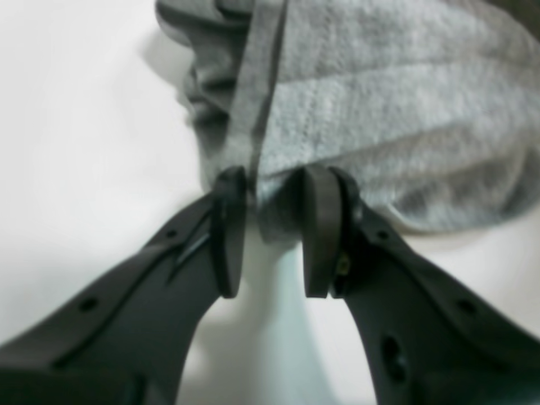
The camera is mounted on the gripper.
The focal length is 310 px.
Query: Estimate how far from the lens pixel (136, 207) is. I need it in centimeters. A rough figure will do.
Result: 14
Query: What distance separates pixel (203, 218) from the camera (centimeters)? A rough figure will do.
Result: 9
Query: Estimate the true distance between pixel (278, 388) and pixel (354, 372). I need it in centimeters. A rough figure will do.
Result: 3
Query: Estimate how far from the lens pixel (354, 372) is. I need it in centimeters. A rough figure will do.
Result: 11
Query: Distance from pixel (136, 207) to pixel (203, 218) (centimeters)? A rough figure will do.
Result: 7
